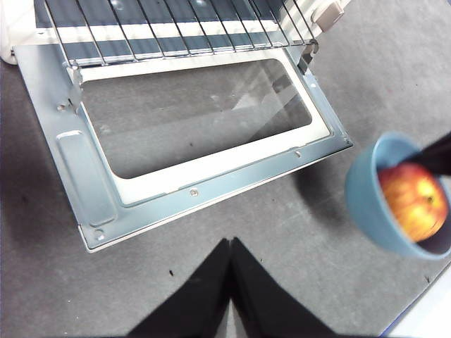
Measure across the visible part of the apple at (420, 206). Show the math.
Actual size ~ 7.2 cm
Edges: (399, 165), (434, 233)
Apparent size = sqrt((434 - 399)**2 + (233 - 165)**2) = 76 px
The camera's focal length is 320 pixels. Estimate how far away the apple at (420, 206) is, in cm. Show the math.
Depth = focal length * actual size / apparent size = 320 * 7.2 / 76 = 30.3 cm
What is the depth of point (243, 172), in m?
0.291
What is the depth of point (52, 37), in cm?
25.0
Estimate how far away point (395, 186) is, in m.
0.311
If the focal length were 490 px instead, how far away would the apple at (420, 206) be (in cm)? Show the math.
Depth = focal length * actual size / apparent size = 490 * 7.2 / 76 = 46.4 cm
